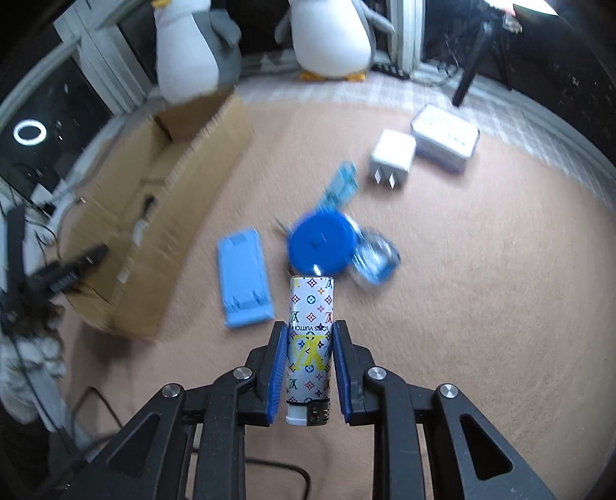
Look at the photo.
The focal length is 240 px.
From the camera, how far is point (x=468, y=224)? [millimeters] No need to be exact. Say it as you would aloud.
One hundred seventy-one millimetres.

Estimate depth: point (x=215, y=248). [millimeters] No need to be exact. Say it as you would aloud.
Two hundred millimetres.

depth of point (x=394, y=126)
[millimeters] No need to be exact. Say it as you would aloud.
Two hundred twenty-five millimetres.

